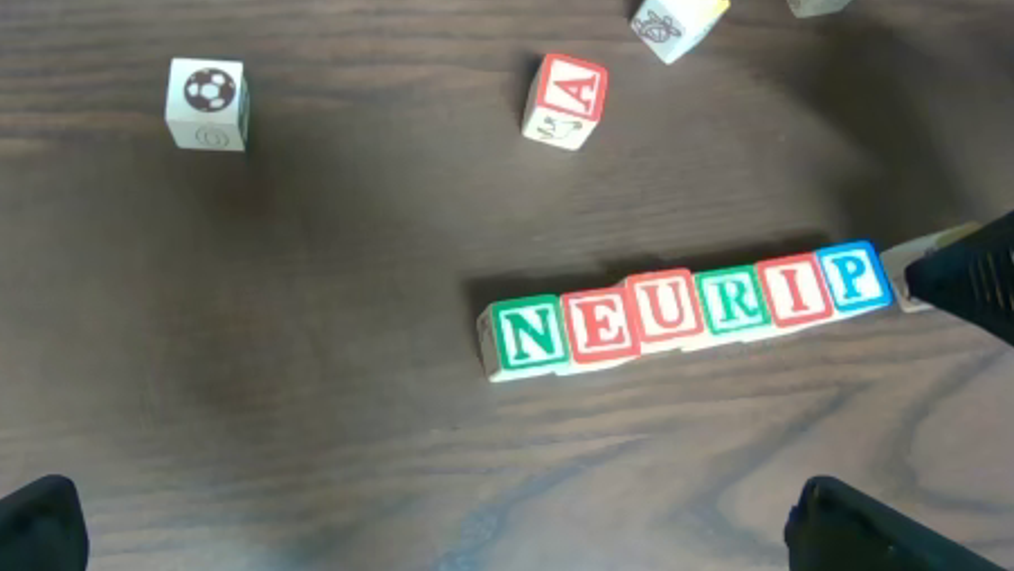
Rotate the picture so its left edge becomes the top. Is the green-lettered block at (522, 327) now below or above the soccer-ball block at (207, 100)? below
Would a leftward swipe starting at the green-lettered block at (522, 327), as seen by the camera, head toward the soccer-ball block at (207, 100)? yes
